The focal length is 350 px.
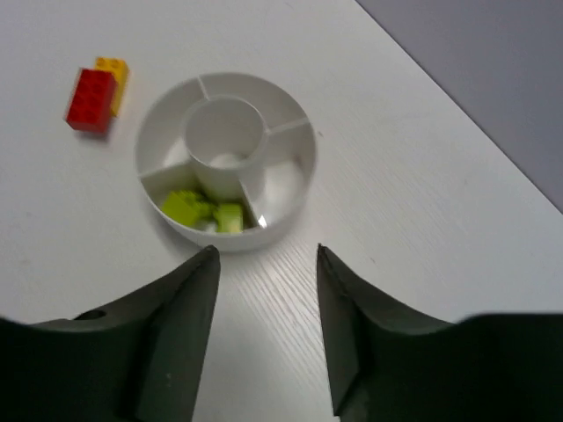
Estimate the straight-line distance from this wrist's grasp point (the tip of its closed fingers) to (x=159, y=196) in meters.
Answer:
0.165

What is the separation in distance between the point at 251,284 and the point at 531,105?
342 mm

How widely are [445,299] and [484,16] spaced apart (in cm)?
28.7

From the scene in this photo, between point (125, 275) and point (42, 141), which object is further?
point (42, 141)

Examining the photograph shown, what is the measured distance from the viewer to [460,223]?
37.3 centimetres

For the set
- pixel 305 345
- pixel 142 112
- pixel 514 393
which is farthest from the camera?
pixel 142 112

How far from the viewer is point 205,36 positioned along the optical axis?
42.4 centimetres

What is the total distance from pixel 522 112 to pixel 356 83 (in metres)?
0.182

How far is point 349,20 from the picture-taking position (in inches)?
17.53

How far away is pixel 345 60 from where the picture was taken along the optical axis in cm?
42.6

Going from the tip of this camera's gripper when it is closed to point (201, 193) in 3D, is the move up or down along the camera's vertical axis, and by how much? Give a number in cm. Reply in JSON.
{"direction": "up", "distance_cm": 3.7}

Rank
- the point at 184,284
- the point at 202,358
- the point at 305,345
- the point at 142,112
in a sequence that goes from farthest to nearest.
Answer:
the point at 142,112, the point at 305,345, the point at 202,358, the point at 184,284

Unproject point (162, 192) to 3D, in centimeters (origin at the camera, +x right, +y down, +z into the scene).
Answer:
(-9.9, -1.9, 28.4)

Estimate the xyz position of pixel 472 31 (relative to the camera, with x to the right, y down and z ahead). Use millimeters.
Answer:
(201, -195, 359)

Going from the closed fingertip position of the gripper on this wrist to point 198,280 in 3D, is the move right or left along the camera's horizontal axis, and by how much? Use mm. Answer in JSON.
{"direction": "left", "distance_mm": 21}

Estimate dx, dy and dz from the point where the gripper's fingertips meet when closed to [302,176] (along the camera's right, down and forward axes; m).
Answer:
(0.027, -0.057, 0.197)

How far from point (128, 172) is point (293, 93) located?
20.6 cm

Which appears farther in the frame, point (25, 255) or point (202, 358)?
point (25, 255)

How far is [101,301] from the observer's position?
1.065 ft

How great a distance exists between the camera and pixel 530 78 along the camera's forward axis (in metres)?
0.340

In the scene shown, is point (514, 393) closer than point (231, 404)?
Yes

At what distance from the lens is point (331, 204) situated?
0.369m

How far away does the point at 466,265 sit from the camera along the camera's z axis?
14.14 inches

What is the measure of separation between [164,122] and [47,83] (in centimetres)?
19.8

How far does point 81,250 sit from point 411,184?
35.2 centimetres

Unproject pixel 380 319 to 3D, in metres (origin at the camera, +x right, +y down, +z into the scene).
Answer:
(0.021, 0.022, 0.073)

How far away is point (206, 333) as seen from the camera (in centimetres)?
12.7
